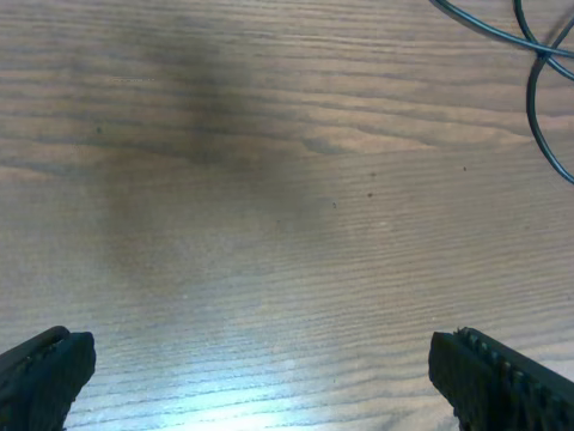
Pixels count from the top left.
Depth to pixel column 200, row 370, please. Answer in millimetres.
I'd say 230 millimetres.

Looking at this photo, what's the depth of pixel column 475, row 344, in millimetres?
Its depth is about 80 millimetres.

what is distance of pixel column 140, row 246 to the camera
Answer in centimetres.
Roughly 23.2 centimetres from the viewpoint.

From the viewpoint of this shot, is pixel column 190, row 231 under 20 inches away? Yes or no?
yes

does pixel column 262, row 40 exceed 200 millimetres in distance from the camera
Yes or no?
yes

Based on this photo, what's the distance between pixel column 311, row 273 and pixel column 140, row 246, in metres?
Estimated: 0.111 metres.

